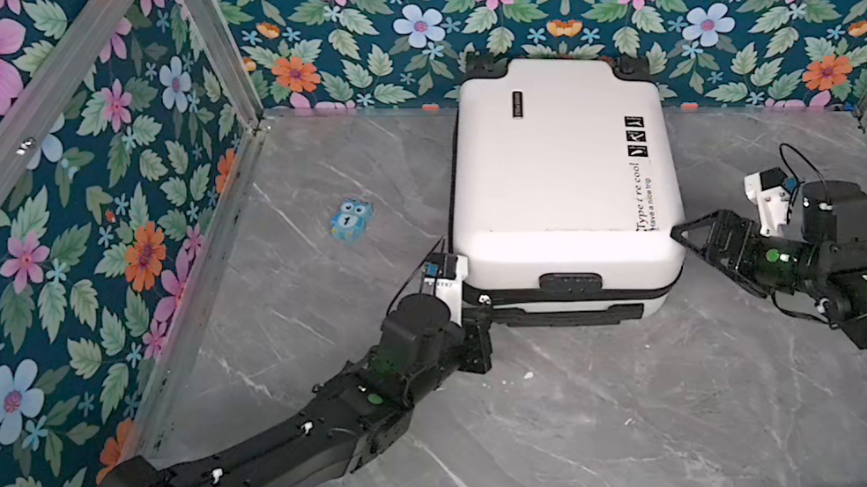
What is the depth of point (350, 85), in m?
1.21
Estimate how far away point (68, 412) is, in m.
0.79
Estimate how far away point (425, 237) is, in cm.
104.9
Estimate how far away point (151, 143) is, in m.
0.96
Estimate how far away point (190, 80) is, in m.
1.07
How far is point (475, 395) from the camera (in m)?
0.89
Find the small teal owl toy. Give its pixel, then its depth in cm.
(351, 219), 105.0 cm
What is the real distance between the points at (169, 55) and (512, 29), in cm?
55.1
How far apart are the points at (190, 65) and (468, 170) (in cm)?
54.4
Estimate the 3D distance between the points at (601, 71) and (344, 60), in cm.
48.6
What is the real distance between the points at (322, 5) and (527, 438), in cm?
74.9
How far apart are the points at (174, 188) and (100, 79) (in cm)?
23.3
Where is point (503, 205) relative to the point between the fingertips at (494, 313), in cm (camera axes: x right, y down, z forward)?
1.3, -14.5, -2.7
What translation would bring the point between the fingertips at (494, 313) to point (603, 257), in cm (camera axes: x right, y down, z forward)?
14.1, -8.1, -4.8
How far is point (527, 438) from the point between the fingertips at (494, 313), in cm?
17.0
